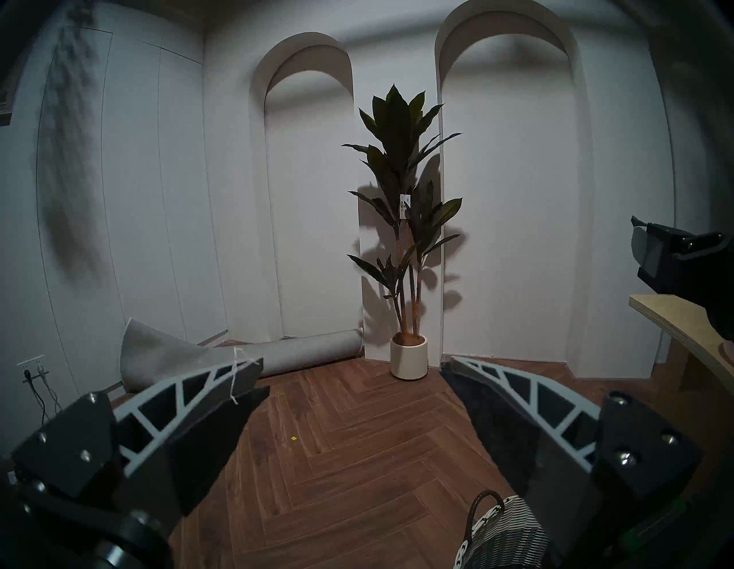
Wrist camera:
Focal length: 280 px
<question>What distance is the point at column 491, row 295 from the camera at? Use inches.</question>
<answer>Approximately 67.6 inches.</answer>
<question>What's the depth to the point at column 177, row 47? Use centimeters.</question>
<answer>Approximately 156.7 centimeters.</answer>
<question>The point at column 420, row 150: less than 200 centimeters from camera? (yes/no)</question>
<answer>Yes.</answer>
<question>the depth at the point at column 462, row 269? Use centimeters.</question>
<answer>Approximately 174.9 centimeters.</answer>
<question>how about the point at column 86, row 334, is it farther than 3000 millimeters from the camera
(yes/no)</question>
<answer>No.</answer>
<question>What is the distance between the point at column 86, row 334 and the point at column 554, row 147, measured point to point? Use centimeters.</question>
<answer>Approximately 280.2 centimeters.</answer>
